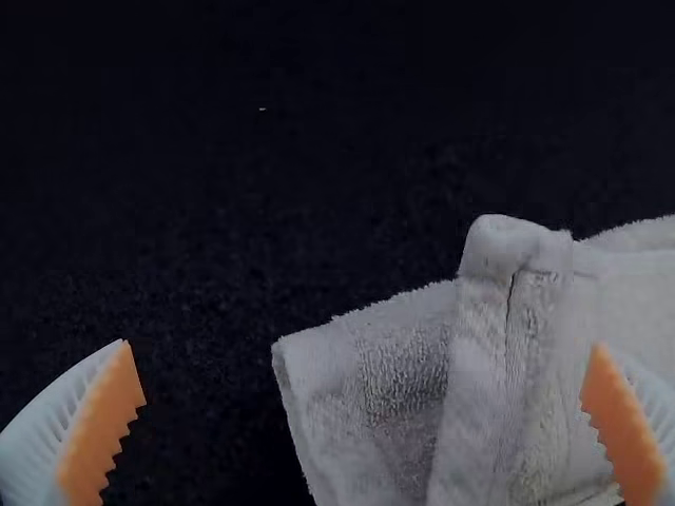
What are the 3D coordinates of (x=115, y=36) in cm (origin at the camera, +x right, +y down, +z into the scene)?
(-12.3, -11.0, 23.6)

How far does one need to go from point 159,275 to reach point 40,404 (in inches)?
4.08

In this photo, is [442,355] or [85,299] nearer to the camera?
[442,355]

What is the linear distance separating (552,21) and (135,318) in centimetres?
23.9

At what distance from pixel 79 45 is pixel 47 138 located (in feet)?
0.189

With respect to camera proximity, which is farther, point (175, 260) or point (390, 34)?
point (390, 34)

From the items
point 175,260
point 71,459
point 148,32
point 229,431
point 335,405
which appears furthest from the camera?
point 148,32

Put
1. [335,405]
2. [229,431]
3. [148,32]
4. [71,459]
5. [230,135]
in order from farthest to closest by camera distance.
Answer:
1. [148,32]
2. [230,135]
3. [229,431]
4. [335,405]
5. [71,459]

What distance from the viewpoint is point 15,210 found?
19.7cm

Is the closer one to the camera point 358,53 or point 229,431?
point 229,431

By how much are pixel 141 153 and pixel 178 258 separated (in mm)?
50

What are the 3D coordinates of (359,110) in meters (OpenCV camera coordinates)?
(-0.004, -0.061, 0.226)

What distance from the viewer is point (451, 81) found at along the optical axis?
0.237 metres

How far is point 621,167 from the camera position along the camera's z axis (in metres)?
0.228

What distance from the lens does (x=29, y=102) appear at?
0.218m

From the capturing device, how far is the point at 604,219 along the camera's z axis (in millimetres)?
217

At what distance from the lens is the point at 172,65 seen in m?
0.230

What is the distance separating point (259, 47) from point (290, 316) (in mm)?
123

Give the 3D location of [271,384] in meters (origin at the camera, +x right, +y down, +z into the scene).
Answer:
(-0.031, 0.039, 0.182)

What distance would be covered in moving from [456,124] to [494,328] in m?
0.116

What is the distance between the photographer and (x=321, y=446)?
0.136m

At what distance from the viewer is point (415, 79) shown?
0.236 metres

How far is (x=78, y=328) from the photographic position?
7.18 inches
